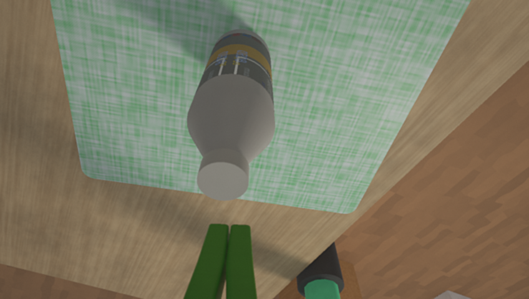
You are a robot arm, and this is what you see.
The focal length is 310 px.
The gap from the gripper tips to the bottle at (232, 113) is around 86 millimeters.
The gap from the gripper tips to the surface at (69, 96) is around 332 millimeters.
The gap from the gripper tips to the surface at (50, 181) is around 427 millimeters.
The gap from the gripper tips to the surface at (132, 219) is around 416 millimeters.
